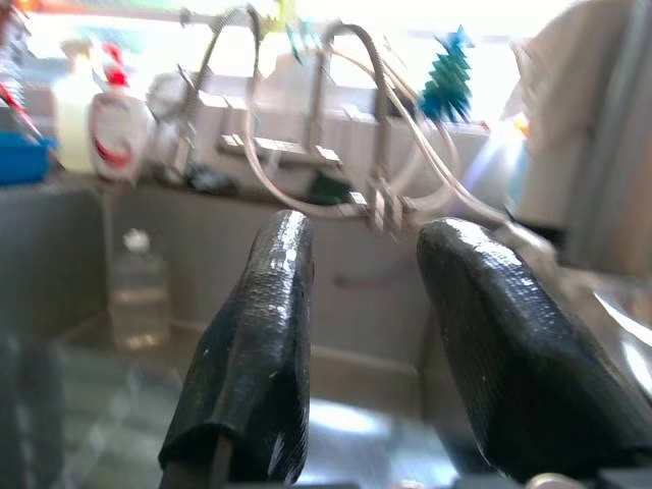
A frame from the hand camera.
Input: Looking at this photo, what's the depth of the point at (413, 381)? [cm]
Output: 56.6 cm from the camera.
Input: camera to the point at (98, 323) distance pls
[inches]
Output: About 24.9 in.
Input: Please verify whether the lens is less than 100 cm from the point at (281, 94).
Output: Yes
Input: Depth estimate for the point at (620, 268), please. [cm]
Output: It's 33.6 cm away.
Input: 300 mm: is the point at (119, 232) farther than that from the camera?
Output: Yes
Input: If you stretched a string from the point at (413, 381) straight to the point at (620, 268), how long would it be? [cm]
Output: approx 31.3 cm
